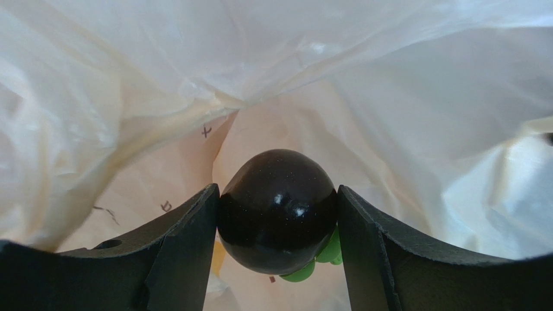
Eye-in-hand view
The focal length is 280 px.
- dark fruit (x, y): (277, 210)
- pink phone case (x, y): not in this picture
